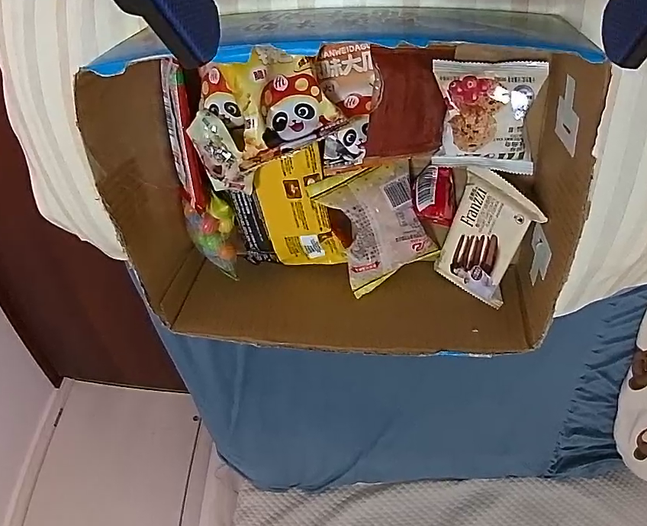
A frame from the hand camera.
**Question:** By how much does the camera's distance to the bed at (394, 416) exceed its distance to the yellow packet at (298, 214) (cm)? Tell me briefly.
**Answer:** Roughly 85.2 cm.

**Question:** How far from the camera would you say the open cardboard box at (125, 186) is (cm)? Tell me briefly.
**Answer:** I'd estimate 34.5 cm.

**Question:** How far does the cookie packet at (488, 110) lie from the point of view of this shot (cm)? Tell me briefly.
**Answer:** Maybe 30.9 cm.

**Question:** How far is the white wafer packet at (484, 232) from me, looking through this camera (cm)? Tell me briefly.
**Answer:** 36.0 cm.

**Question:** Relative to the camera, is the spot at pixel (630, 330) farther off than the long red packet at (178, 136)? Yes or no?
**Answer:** Yes.

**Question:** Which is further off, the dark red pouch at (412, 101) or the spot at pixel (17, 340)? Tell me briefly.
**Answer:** Looks like the spot at pixel (17, 340).

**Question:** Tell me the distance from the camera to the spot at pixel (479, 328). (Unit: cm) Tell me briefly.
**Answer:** Approximately 37.6 cm.

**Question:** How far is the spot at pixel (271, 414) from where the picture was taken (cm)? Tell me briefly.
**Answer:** Roughly 122.8 cm from the viewpoint.

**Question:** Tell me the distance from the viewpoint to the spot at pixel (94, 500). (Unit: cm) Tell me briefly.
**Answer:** Looks like 164.1 cm.

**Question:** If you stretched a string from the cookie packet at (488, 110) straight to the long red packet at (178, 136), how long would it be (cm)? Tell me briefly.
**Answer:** It's about 23.8 cm.

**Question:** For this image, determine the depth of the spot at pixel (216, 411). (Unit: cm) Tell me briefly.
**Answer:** Somewhere near 120.9 cm.

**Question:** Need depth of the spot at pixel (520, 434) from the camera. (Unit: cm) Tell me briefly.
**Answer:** 130.3 cm or so.

